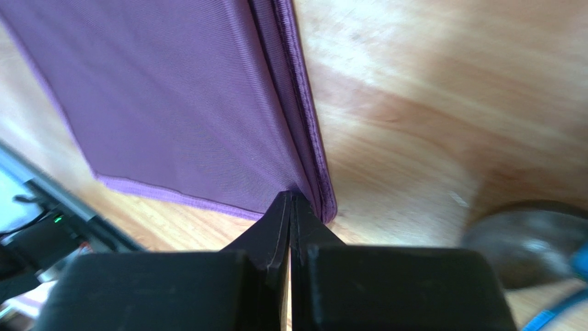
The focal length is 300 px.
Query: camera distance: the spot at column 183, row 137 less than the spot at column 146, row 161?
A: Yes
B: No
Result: A
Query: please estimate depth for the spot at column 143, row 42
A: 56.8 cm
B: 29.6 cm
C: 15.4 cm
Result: C
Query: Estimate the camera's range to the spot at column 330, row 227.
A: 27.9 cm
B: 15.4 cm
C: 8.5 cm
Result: B
